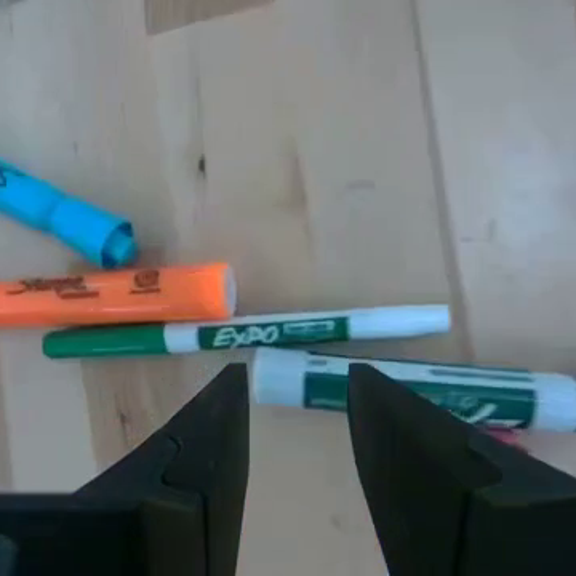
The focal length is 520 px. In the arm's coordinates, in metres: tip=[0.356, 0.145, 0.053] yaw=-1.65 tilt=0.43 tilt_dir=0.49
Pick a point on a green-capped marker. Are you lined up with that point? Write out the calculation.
Green-capped marker: pixel (463, 392)
Going straight down, the gripper lands at: (322, 352)
Offset right in the image: about 0.040 m
Offset up in the image: about -0.011 m
Image right, in the arm's axes = (cos(yaw), sin(yaw)) = (cos(-1.65), sin(-1.65)) = (-0.079, -0.997)
Image up, in the arm's axes = (-sin(yaw), cos(yaw)) = (0.997, -0.079)
Move = offset right * image right + offset up * image up = 0.040 * (-0.079, -0.997) + (-0.011) * (0.997, -0.079) = (-0.014, -0.039) m
New position = tip + move = (0.356, 0.145) + (-0.014, -0.039) = (0.342, 0.106) m
Distance to move = sqrt((-0.014)^2 + (-0.039)^2) = 0.041 m
Lined up (within 0.02 m)? 0.041 >= 0.02, so no
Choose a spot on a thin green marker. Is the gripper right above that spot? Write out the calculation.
Thin green marker: pixel (247, 335)
Going straight down, the gripper lands at: (322, 352)
Offset right in the image: about -0.024 m
Offset up in the image: about 0.004 m
Image right, in the arm's axes = (cos(yaw), sin(yaw)) = (cos(-1.65), sin(-1.65)) = (-0.079, -0.997)
Image up, in the arm's axes = (-sin(yaw), cos(yaw)) = (0.997, -0.079)
Move = offset right * image right + offset up * image up = -0.024 * (-0.079, -0.997) + 0.004 * (0.997, -0.079) = (0.006, 0.024) m
New position = tip + move = (0.356, 0.145) + (0.006, 0.024) = (0.362, 0.169) m
Distance to move = sqrt(0.006^2 + 0.024^2) = 0.025 m
Lined up (within 0.02 m)? 0.025 >= 0.02, so no
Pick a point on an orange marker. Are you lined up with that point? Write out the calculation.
Orange marker: pixel (76, 300)
Going straight down, the gripper lands at: (322, 352)
Offset right in the image: about -0.081 m
Offset up in the image: about 0.015 m
Image right, in the arm's axes = (cos(yaw), sin(yaw)) = (cos(-1.65), sin(-1.65)) = (-0.079, -0.997)
Image up, in the arm's axes = (-sin(yaw), cos(yaw)) = (0.997, -0.079)
Move = offset right * image right + offset up * image up = -0.081 * (-0.079, -0.997) + 0.015 * (0.997, -0.079) = (0.021, 0.080) m
New position = tip + move = (0.356, 0.145) + (0.021, 0.080) = (0.377, 0.225) m
Distance to move = sqrt(0.021^2 + 0.080^2) = 0.083 m
Lined up (within 0.02 m)? 0.083 >= 0.02, so no
